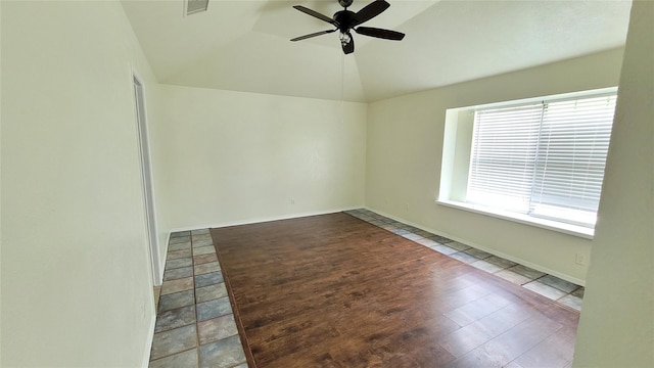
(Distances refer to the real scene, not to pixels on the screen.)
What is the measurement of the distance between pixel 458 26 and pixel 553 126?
1.69 meters

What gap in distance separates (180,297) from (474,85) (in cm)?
454

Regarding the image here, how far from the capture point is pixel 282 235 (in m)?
4.36

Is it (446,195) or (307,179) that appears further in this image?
(307,179)

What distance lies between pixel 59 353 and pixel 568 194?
4325mm

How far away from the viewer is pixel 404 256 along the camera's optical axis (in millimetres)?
3568

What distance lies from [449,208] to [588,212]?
1.63m

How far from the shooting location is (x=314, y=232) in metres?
4.54

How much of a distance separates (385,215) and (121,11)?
5.03 metres

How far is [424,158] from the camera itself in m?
4.61

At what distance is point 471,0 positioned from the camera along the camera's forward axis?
2.55 metres

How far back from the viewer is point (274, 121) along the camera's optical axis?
4996mm

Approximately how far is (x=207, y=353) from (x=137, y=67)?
7.91 feet

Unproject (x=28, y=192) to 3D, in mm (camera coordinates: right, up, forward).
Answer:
(-719, -21, 624)

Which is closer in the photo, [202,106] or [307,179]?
[202,106]

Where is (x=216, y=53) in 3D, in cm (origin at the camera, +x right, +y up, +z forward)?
(-154, 181, 361)

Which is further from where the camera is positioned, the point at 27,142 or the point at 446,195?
the point at 446,195

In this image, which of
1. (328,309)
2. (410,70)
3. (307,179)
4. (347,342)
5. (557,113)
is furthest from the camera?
(307,179)

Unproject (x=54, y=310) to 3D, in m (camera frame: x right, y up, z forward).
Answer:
(-0.73, -0.34, 0.70)

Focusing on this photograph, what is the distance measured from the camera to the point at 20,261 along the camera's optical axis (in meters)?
0.58

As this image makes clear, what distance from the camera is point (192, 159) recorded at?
14.5 ft

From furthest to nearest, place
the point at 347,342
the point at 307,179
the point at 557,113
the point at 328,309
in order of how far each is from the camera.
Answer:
the point at 307,179 → the point at 557,113 → the point at 328,309 → the point at 347,342

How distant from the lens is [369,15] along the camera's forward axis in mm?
2305
